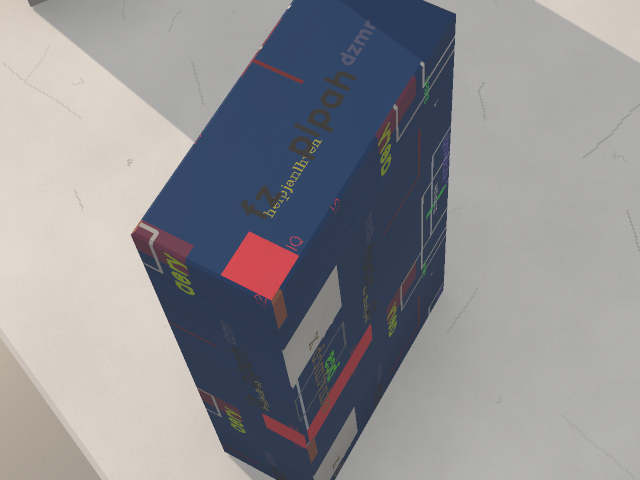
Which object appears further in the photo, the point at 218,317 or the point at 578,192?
the point at 578,192

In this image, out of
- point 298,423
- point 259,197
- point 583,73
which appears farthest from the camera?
point 583,73

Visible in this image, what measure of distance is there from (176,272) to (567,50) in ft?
0.842

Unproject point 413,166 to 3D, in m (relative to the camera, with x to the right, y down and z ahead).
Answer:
(0.025, -0.020, 0.349)

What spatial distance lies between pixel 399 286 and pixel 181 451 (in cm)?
10.5

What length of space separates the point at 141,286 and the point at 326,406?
0.122m

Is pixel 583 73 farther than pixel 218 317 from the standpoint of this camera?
Yes

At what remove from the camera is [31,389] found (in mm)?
1454

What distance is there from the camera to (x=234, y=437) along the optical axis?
1.377 ft

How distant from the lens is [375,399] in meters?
0.442

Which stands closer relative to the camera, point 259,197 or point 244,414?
point 259,197

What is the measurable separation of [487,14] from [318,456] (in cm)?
20.9

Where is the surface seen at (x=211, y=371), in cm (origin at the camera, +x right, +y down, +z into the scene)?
(-3.0, 3.7, 36.5)

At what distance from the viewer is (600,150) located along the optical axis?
0.490 metres

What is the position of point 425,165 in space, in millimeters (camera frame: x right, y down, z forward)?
(29, -21, 361)

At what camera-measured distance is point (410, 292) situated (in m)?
0.417

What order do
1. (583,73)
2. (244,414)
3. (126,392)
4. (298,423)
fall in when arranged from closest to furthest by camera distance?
(298,423), (244,414), (126,392), (583,73)

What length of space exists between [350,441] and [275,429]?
58mm

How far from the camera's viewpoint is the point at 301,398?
0.349m

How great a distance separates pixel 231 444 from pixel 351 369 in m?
0.064

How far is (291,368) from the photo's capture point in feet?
1.071

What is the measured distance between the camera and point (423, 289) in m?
0.434

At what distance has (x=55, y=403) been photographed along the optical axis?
0.459m
